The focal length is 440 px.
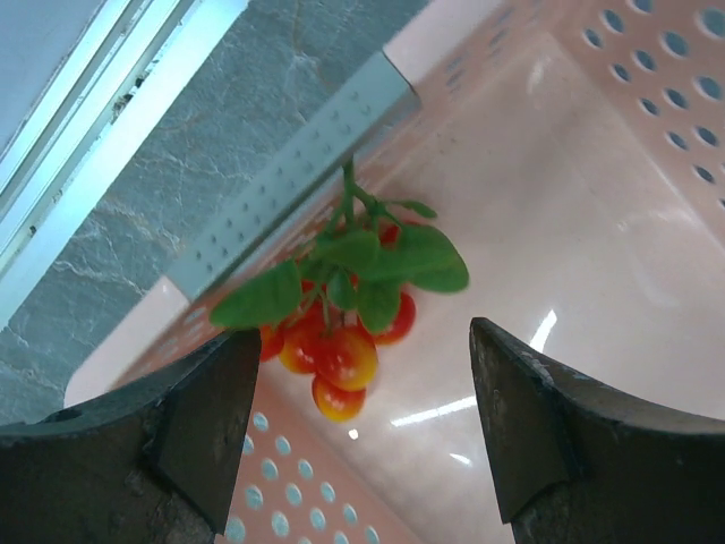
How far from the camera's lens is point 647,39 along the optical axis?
130mm

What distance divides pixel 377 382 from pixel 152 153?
0.14 metres

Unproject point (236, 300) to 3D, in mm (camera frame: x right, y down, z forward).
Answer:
(-38, 9, 127)

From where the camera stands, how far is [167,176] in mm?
198

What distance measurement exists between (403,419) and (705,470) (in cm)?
16.7

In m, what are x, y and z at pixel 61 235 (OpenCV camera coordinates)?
(-0.149, -0.017, 0.212)

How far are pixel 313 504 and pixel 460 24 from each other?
184 millimetres

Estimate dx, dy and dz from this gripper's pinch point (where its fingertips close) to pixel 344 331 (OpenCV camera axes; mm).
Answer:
(-7, 4, 23)

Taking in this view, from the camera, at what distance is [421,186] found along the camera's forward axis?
181 mm

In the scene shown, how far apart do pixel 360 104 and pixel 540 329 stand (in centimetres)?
13.2

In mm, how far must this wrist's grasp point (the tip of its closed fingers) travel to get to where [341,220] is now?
38

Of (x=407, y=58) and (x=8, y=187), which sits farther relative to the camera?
(x=8, y=187)

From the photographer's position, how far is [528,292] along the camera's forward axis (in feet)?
0.61

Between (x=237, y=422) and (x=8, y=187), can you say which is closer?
(x=237, y=422)

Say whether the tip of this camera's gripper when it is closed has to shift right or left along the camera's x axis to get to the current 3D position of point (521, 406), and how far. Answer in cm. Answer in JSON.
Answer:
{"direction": "right", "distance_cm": 3.7}

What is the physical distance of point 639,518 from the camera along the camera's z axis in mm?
61

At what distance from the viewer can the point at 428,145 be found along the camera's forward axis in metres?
0.18

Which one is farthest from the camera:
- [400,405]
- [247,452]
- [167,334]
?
[400,405]

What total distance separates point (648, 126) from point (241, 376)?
161 millimetres

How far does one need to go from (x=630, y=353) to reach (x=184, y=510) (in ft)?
0.58

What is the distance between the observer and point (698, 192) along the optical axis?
0.16 m

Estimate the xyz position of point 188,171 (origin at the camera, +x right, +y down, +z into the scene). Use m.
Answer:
(-0.081, -0.044, 0.196)

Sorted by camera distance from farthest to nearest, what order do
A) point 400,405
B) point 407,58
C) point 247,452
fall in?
point 400,405, point 247,452, point 407,58

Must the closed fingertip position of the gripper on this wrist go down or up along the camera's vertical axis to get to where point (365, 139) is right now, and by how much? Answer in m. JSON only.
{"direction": "up", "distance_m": 0.051}

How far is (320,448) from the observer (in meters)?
0.21

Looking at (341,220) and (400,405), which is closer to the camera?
(341,220)

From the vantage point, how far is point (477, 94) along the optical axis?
0.557ft
